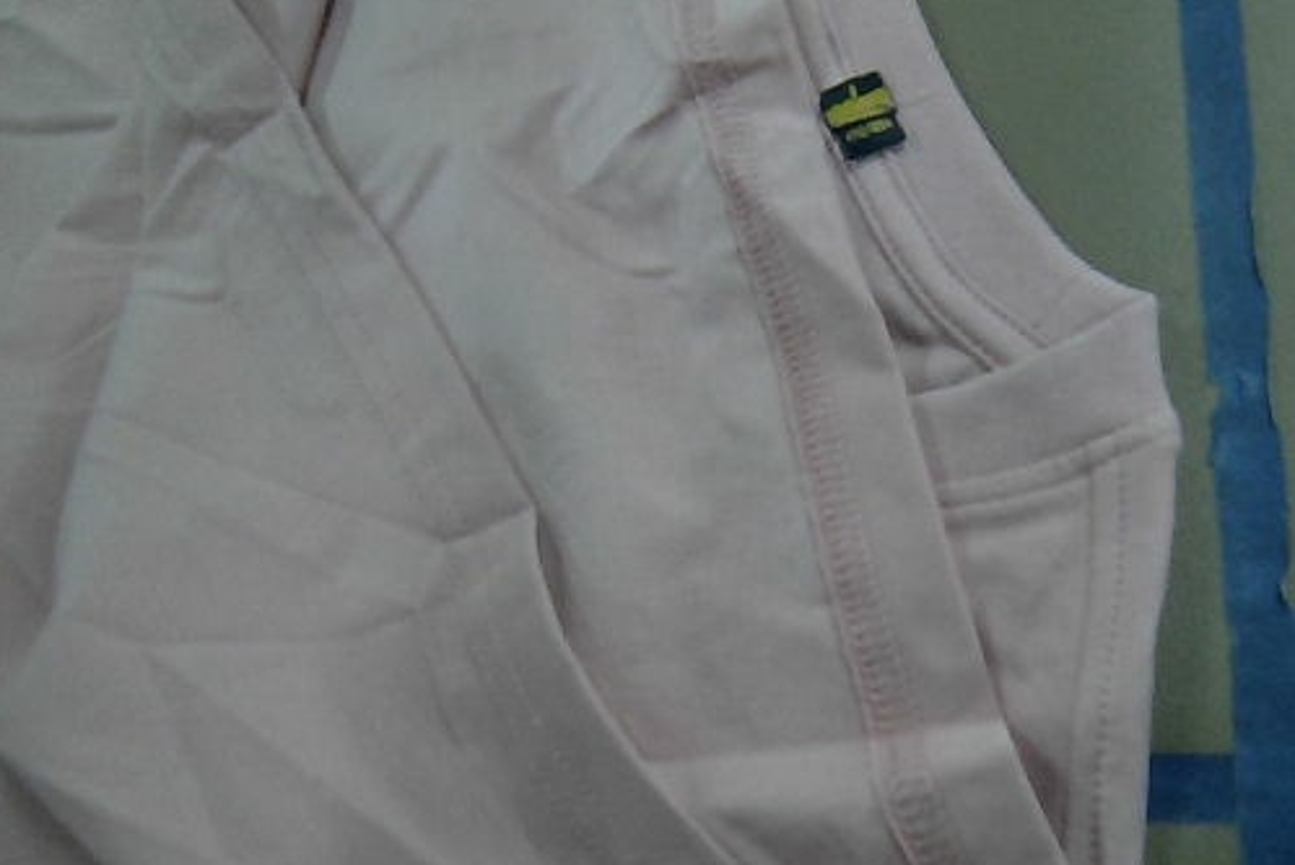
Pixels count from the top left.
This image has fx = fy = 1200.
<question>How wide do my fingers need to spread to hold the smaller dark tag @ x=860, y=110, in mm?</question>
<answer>Roughly 12 mm.</answer>
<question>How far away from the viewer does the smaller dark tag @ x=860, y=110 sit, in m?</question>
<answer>0.21 m from the camera.</answer>
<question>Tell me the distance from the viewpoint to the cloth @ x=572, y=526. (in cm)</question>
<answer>Estimated at 21 cm.</answer>
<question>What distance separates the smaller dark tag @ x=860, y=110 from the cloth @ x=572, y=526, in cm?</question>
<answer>Roughly 9 cm.</answer>
